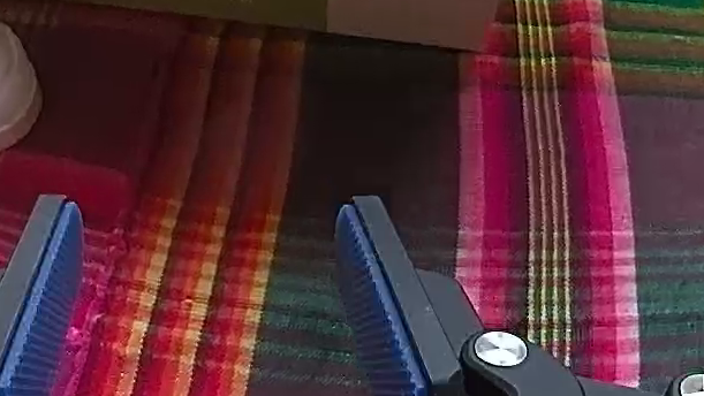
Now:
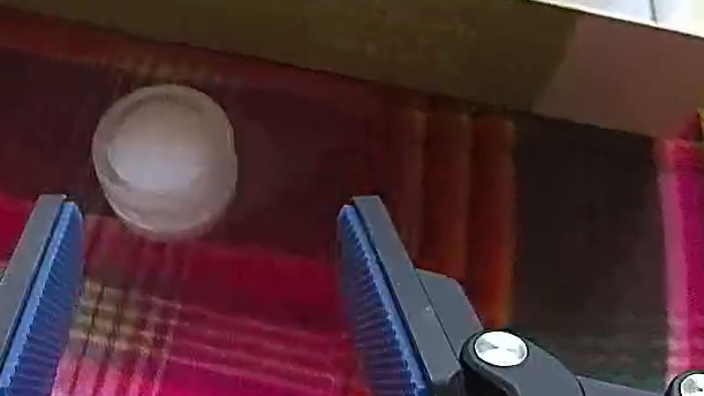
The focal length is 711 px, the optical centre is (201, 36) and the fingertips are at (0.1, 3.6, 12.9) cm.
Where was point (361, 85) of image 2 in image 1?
[172, 19]
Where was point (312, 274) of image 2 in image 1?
[103, 181]
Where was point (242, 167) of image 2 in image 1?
[44, 89]
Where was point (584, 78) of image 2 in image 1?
out of view
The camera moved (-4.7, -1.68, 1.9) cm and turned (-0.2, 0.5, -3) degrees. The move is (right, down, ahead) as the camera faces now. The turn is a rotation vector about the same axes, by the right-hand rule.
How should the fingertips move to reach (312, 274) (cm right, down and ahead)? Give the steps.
Match in image 1: (103, 181)
Lens distortion: small
Corrected for the turn = (103, 181) rotated by (0.2, -0.5, 3) degrees = (89, 173)
Disparity in x = 89 - 312 = -223 px
Pixels from centre = 89 - 201 = -112 px
Depth = (focal length × move right - pixels from centre × move ahead) / disparity = (711 × (-4.7) - (-112) × 1.9) / (-223) = (-3341.7 - (-212.8)) / (-223) = -3128.9 / (-223) = 14.0 cm
Right of the camera ≈ 2.3 cm
Down from the camera ≈ 4.9 cm
From the fingertips = (right, down, depth) - fingertips = (2.3, 4.9, 14.0) - (0.1, 3.6, 12.9) = (2.2, 1.3, 1.1) cm
Would closing now pinch that exact spot? maybe
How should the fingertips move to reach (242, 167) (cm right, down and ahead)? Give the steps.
Match in image 1: (44, 89)
Lens distortion: small
Corrected for the turn = (44, 89) rotated by (0.2, -0.5, 3) degrees = (35, 78)
Disparity in x = 35 - 242 = -207 px
Pixels from centre = 35 - 201 = -166 px
Depth = (focal length × move right - pixels from centre × move ahead) / disparity = (711 × (-4.7) - (-166) × 1.9) / (-207) = (-3341.7 - (-315.4)) / (-207) = -3026.3 / (-207) = 14.6 cm
Right of the camera = (x - centre x) × depth / focal length = (242 - 201) × 14.6 / 711 = 0.8 cm
Down from the camera = (y - centre y) × depth / focal length = (167 - 36) × 14.6 / 711 = 2.7 cm
From the fingertips = (right, down, depth) - fingertips = (0.8, 2.7, 14.6) - (0.1, 3.6, 12.9) = (0.7, -0.9, 1.7) cm
Would closing now pinch that exact spot? no
